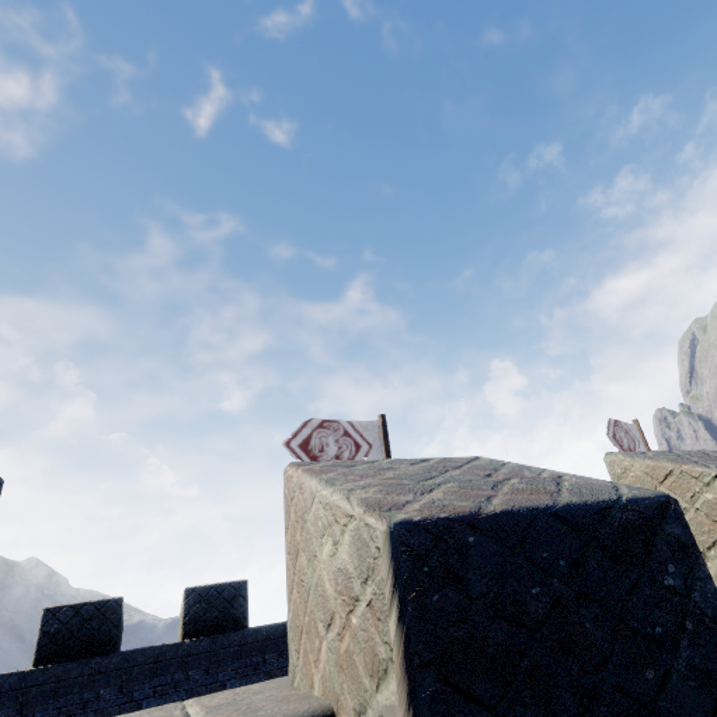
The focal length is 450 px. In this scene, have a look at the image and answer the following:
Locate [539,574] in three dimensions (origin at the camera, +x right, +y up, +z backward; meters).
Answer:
(0.57, -0.69, -1.38)

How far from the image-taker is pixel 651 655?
1384 millimetres

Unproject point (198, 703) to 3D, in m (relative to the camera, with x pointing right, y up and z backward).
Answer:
(-0.67, -1.48, -2.00)

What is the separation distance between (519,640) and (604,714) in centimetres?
32

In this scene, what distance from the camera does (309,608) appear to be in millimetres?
1864

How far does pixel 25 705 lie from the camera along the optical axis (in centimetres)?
846

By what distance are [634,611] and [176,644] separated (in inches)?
414

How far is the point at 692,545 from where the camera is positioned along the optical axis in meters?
1.67

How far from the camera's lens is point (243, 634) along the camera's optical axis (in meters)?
9.95

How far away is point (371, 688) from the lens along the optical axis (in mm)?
1283

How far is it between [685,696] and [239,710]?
151cm

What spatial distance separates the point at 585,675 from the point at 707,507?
81.2 inches

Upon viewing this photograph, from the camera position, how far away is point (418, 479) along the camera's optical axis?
2.03m

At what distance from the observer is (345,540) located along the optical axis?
155cm

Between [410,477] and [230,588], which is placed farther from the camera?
[230,588]

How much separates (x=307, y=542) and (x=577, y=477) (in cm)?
132

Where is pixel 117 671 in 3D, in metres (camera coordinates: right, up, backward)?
(-4.51, -6.00, -9.04)

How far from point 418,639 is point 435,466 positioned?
51.7 inches

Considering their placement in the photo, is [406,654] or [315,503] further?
[315,503]

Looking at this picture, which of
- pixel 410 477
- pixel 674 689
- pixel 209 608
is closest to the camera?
pixel 674 689

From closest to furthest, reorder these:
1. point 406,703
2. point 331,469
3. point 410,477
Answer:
point 406,703
point 410,477
point 331,469

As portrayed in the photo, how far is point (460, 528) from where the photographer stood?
1.37 meters

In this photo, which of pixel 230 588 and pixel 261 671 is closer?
pixel 261 671
